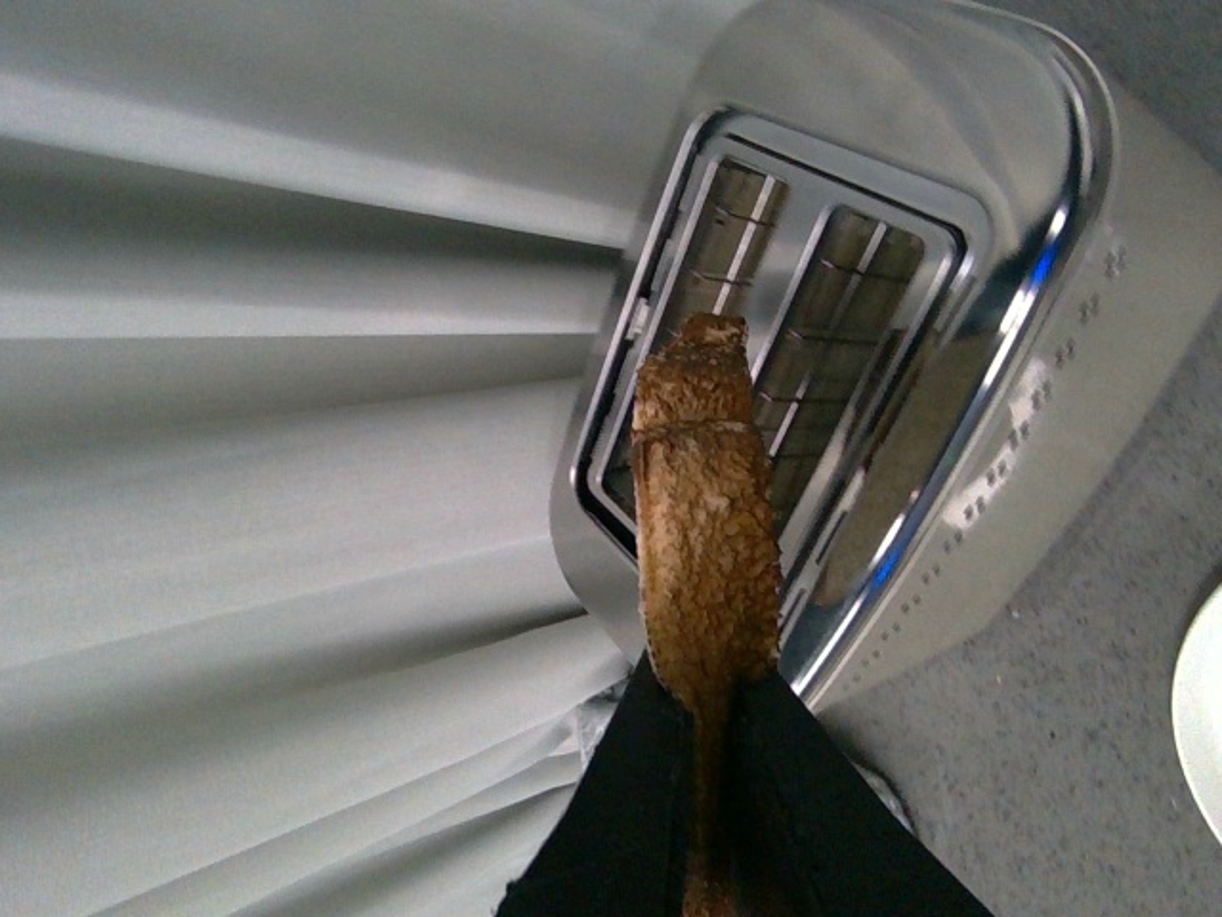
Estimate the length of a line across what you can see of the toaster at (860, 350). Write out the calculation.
True span ≈ 21.0 cm
Edge pixels: (623, 263), (1121, 447)
Span in the image = √((1121 - 623)² + (447 - 263)²) = 531 px
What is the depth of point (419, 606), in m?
0.47
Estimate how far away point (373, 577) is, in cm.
38.5
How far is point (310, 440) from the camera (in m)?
0.33
